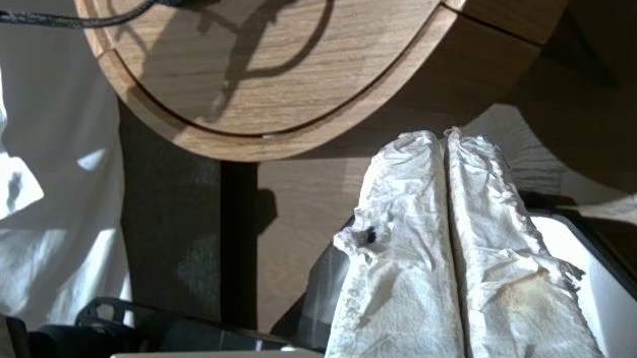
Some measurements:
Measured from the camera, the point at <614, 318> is 64.9cm away.
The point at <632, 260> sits 86.1cm from the camera.
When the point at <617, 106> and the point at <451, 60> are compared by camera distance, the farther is the point at <617, 106>.
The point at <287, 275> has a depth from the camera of 120.7cm.
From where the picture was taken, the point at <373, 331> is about 8.1cm away.
